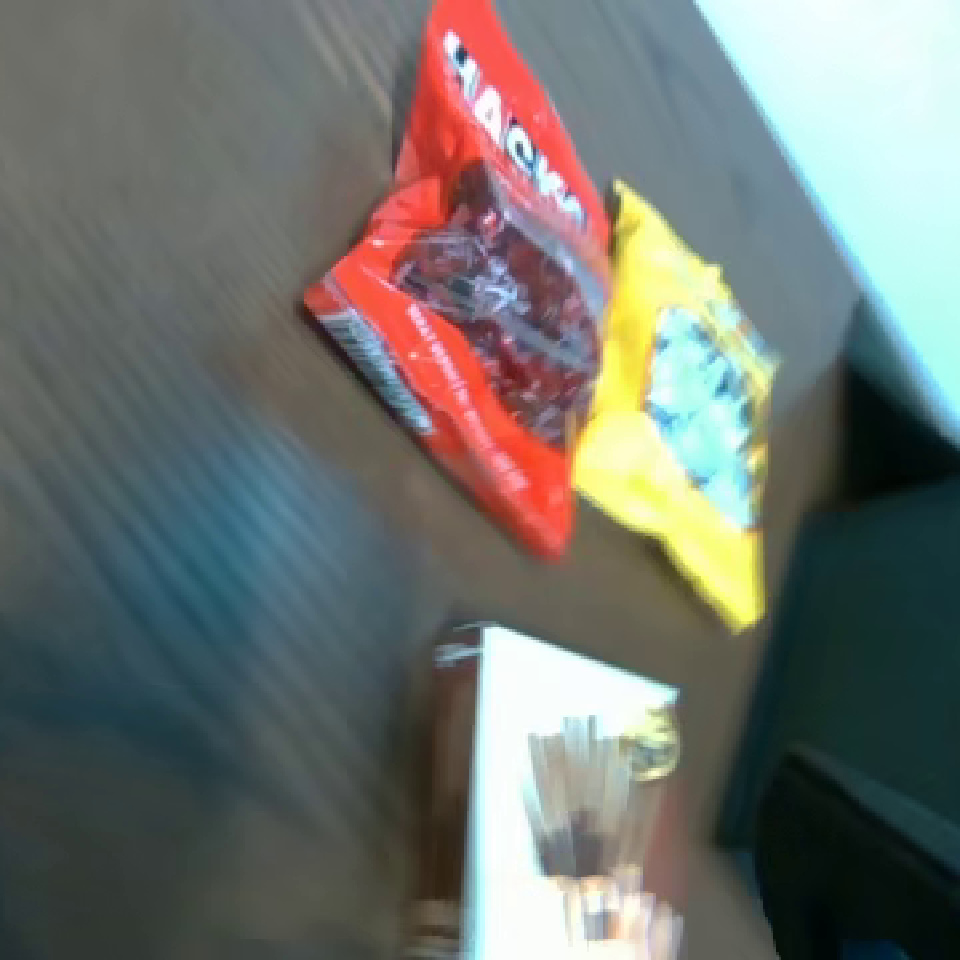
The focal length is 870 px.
If an object sitting exactly at the photo's centre swapped places with the yellow packet located at column 670, row 468, which way would the yellow packet located at column 670, row 468 move, right or left? Left.
Would it be a mistake to describe the red packet located at column 462, row 302 as being to the right of the yellow packet located at column 670, row 468 in this photo? Yes.
